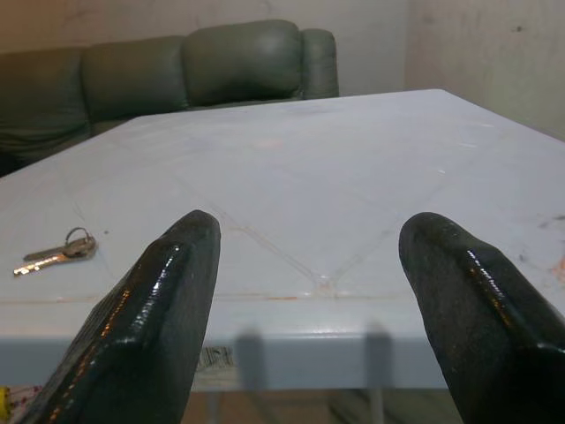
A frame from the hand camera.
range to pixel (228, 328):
19 cm
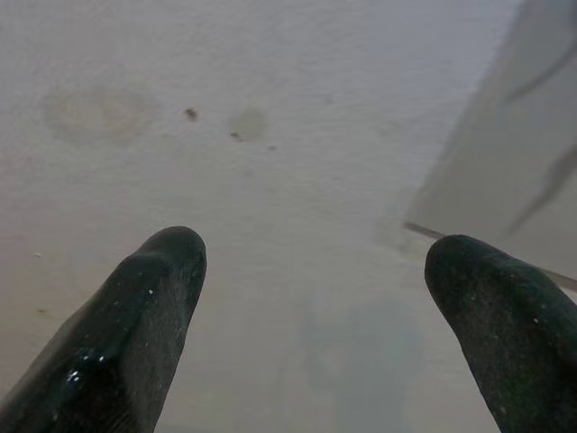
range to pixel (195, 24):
24 cm
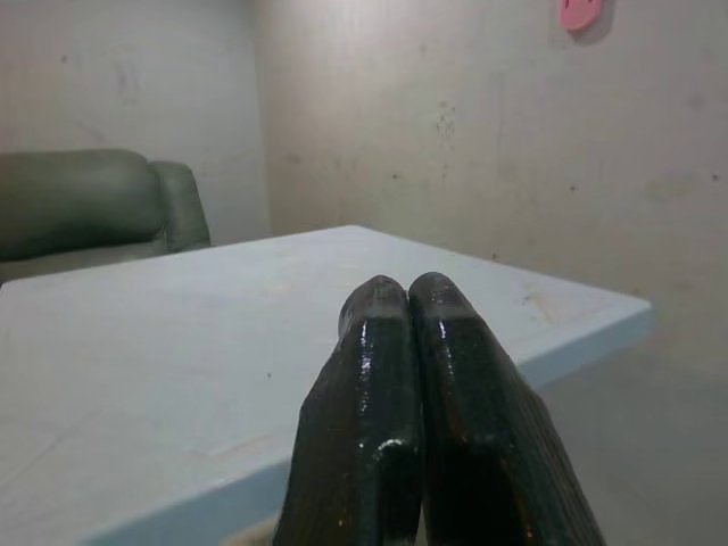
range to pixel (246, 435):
37 cm
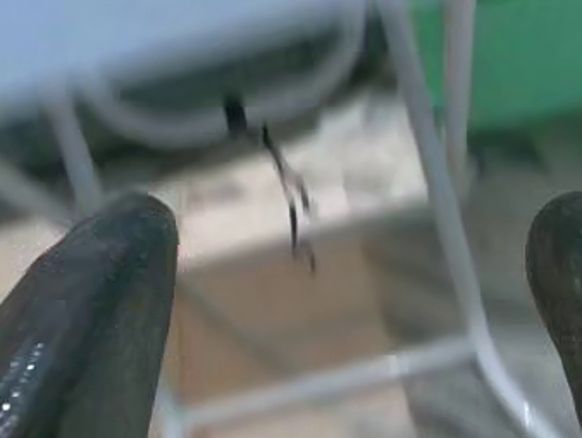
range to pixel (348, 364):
89 cm
